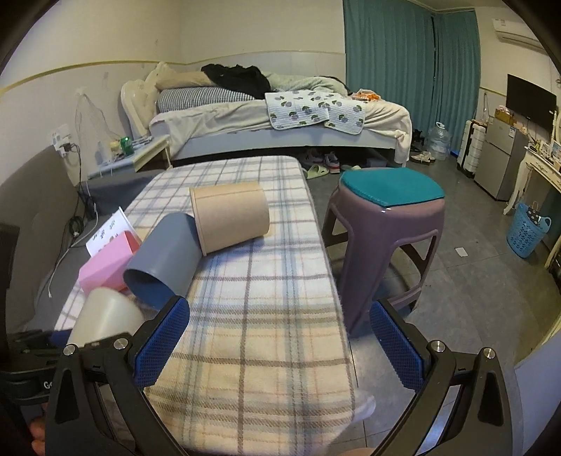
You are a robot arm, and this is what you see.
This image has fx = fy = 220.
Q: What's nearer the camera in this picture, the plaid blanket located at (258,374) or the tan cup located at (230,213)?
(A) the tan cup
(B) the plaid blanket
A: (B) the plaid blanket
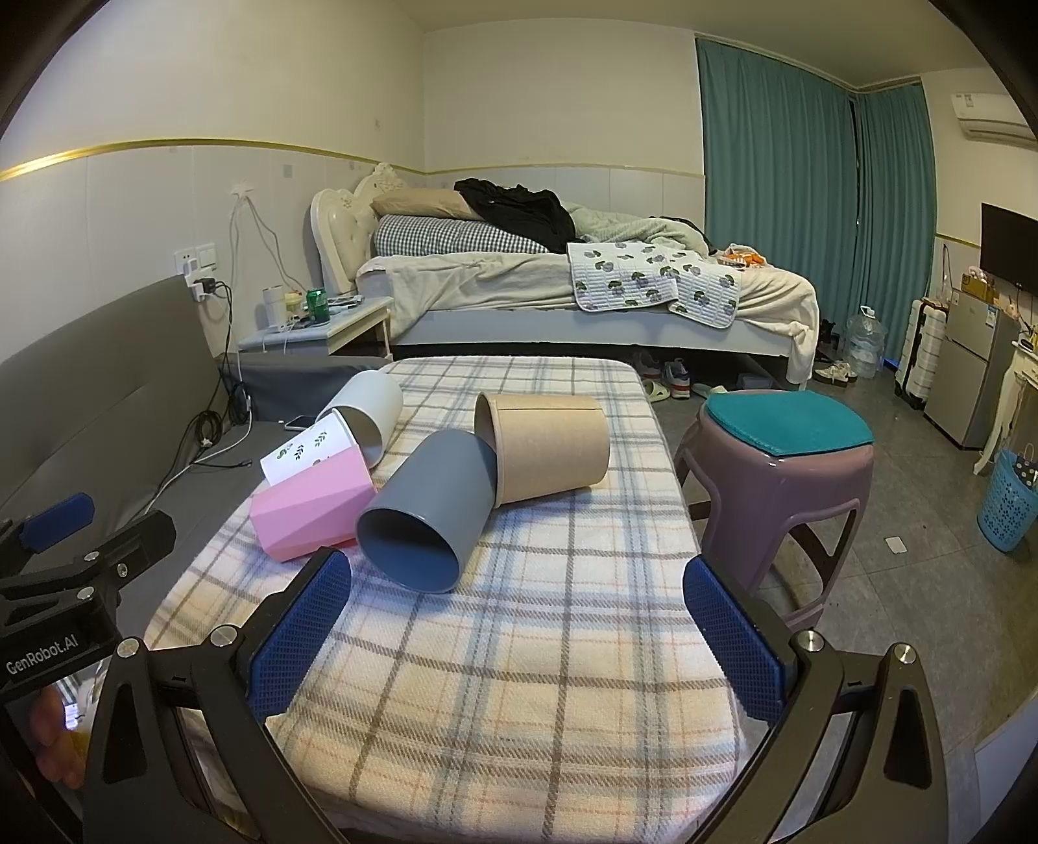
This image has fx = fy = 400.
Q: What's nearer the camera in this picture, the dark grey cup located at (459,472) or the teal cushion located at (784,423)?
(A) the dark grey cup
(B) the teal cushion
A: (A) the dark grey cup
